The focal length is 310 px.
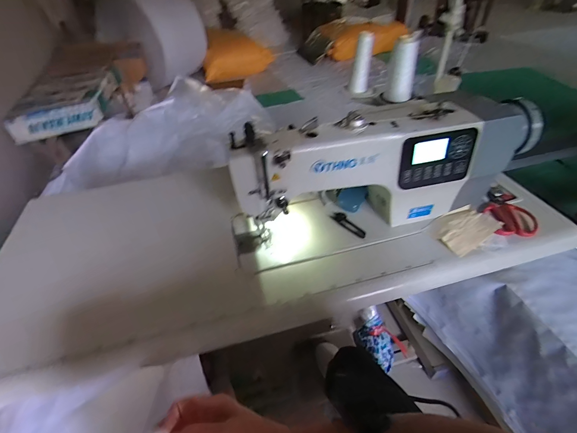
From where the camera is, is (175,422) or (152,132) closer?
(175,422)

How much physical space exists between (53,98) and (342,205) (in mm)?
2496

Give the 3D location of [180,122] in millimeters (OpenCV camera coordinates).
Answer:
(-567, -491, 1608)

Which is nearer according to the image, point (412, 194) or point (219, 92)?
point (412, 194)

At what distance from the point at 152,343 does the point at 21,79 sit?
248.7cm

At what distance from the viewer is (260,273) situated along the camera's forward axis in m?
0.61

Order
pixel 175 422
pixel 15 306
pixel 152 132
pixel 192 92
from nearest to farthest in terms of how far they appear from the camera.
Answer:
1. pixel 175 422
2. pixel 15 306
3. pixel 152 132
4. pixel 192 92

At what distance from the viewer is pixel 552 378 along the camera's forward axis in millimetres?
681

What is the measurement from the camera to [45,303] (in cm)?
59.3

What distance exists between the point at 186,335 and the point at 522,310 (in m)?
0.77

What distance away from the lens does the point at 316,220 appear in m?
0.74

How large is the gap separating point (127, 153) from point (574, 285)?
1728mm

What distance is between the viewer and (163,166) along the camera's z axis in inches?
62.92

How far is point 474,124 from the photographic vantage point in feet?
1.81

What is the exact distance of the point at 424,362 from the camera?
1.15m

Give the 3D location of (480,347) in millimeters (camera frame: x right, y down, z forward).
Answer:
(520, 357, 835)

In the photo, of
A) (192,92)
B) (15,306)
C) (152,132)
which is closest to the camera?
(15,306)

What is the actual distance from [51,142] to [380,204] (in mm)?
2285

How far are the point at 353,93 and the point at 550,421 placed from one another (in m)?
1.00

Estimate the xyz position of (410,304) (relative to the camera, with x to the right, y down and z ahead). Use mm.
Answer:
(414, 297, 1042)

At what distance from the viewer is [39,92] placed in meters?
2.17

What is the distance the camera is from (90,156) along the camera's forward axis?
157.6 cm

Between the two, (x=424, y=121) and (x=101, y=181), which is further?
(x=101, y=181)
